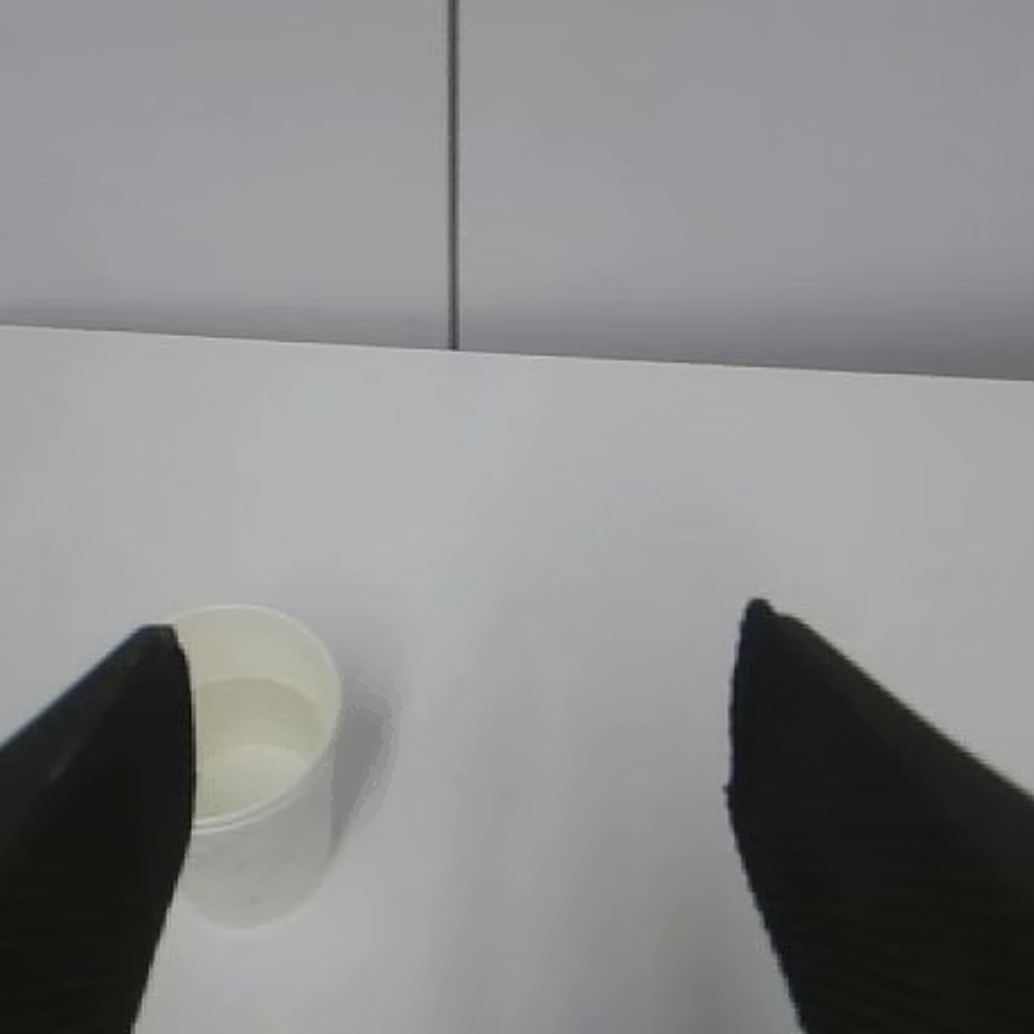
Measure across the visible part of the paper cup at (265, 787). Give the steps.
Real size ≈ 10.3 cm
Edges: (256, 609), (272, 920)
Size in the image = √((272 − 256)² + (920 − 609)²) = 311 px
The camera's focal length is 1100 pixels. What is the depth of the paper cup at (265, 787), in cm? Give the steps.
Depth = focal length × real size / size in the image = 1100 × 10.3 / 311 = 36.4 cm
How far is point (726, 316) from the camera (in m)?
0.576
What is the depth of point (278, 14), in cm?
47.8
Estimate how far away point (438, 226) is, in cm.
54.6
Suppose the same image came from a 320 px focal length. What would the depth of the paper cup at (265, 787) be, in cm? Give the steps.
Depth = focal length × real size / size in the image = 320 × 10.3 / 311 = 10.6 cm
